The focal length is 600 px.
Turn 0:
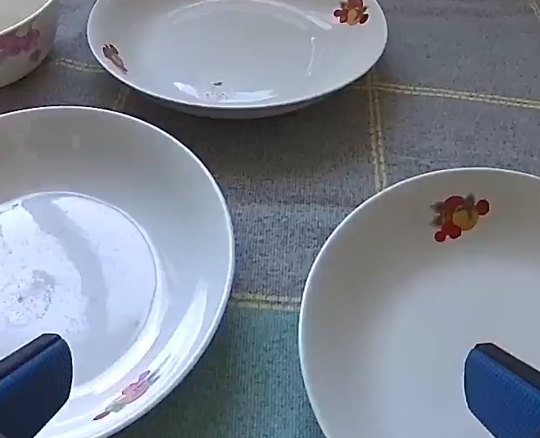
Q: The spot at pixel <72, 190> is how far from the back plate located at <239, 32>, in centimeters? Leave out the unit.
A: 16.0
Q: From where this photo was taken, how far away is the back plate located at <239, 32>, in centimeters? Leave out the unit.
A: 38.3
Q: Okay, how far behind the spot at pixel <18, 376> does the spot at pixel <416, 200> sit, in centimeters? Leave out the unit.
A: 16.8
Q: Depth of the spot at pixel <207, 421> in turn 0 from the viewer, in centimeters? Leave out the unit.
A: 23.1
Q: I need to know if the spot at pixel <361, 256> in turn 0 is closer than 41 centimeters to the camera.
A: Yes.
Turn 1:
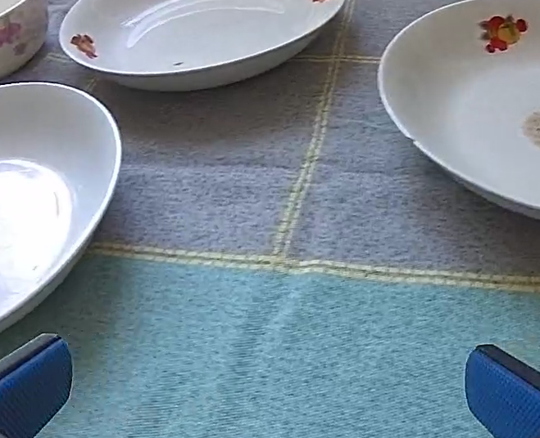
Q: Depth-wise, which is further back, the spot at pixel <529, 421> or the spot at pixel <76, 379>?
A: spot at pixel <76, 379>
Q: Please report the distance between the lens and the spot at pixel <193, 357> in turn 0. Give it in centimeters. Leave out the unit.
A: 21.3
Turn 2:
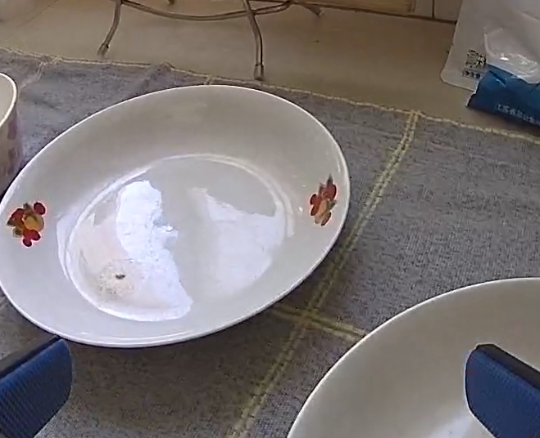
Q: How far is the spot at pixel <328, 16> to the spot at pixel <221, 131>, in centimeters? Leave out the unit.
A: 18.6
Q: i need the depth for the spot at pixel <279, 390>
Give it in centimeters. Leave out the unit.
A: 24.4
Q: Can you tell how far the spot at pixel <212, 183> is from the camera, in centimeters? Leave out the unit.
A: 33.1
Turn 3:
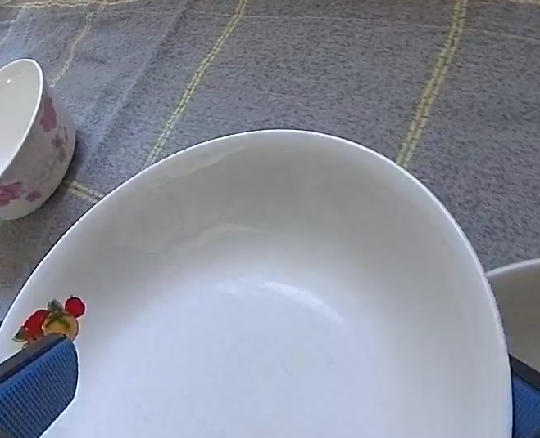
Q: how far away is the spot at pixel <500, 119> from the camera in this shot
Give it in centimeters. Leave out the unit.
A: 24.3
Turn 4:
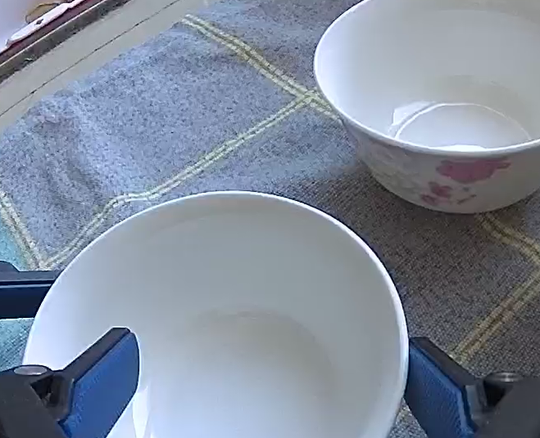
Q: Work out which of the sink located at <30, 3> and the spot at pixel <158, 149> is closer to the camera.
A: spot at pixel <158, 149>
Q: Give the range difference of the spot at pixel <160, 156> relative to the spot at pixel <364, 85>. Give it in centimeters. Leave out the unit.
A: 4.5
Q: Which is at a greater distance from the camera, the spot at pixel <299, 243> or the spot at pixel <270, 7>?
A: spot at pixel <270, 7>
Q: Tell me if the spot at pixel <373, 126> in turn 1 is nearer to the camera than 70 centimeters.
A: Yes.
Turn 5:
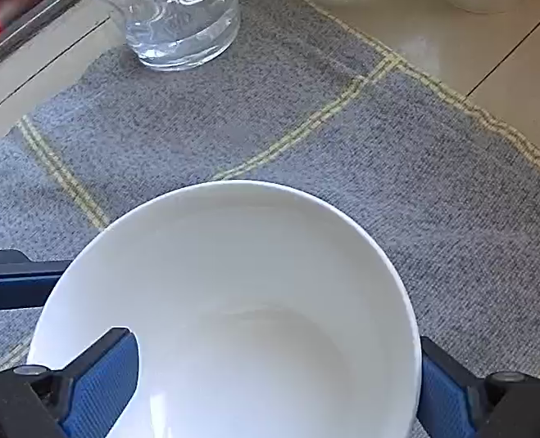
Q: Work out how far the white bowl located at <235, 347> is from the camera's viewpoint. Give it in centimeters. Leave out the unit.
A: 16.2
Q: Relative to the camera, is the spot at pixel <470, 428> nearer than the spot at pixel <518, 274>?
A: Yes.
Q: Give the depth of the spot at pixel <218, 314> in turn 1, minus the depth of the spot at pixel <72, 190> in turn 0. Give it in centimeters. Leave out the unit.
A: -6.1
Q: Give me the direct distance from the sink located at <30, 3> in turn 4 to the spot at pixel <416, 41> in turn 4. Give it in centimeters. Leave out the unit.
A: 44.8
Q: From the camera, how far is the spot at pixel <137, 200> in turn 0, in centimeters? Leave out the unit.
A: 28.5
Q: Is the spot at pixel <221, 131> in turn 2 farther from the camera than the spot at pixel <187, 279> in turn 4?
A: Yes.
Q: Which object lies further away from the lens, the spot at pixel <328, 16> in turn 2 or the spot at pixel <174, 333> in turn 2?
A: spot at pixel <328, 16> in turn 2
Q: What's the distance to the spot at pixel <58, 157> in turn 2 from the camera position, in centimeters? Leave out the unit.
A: 33.4
